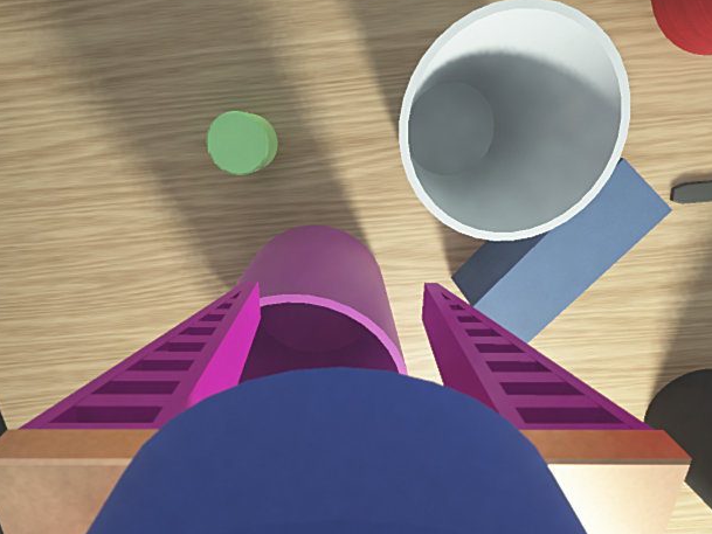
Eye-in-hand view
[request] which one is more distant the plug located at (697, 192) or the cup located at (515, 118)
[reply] the plug
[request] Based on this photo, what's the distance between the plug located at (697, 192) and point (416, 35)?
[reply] 186 mm
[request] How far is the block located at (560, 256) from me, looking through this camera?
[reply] 213 mm
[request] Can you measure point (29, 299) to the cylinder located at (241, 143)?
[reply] 179 mm
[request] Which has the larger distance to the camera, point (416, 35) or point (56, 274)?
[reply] point (56, 274)
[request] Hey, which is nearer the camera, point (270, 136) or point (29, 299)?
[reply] point (270, 136)
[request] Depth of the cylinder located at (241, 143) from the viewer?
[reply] 208 mm
